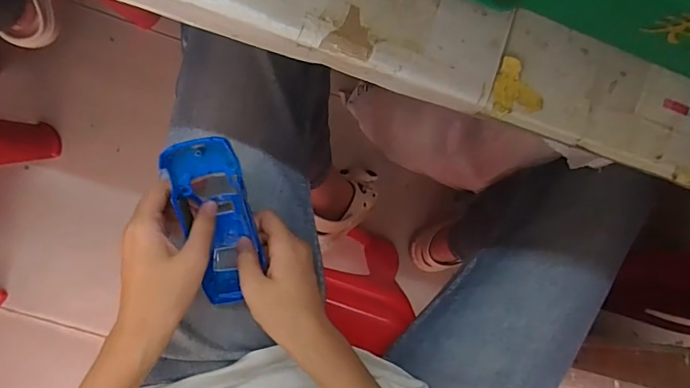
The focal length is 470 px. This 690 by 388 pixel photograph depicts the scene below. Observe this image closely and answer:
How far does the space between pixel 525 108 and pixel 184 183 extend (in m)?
0.24

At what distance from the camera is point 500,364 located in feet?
1.42

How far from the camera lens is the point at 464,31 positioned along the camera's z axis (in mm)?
238

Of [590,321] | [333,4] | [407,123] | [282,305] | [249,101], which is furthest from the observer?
[407,123]

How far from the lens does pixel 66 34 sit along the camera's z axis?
892 millimetres

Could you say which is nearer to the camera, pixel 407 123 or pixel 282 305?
pixel 282 305

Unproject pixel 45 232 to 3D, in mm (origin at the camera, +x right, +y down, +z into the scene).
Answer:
(-596, 77, 936)

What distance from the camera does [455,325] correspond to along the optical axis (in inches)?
18.47

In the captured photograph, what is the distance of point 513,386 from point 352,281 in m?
0.23

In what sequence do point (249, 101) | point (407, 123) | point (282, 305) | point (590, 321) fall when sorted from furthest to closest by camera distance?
point (407, 123) → point (590, 321) → point (249, 101) → point (282, 305)

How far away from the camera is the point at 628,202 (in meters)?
0.48

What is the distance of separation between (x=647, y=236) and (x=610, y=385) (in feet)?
1.23

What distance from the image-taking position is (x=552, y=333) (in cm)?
44.1

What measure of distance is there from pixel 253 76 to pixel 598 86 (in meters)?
0.28

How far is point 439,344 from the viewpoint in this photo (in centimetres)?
46.0

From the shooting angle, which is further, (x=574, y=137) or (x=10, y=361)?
(x=10, y=361)

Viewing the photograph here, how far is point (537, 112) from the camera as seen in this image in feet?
0.80

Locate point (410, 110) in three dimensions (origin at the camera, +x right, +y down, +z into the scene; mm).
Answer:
(103, -132, 743)

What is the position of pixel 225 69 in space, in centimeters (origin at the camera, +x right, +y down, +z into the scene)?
(-10.5, -10.9, 41.3)

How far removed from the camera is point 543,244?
1.587 feet

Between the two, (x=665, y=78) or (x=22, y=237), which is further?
(x=22, y=237)

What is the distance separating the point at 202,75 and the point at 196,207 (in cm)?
12.3
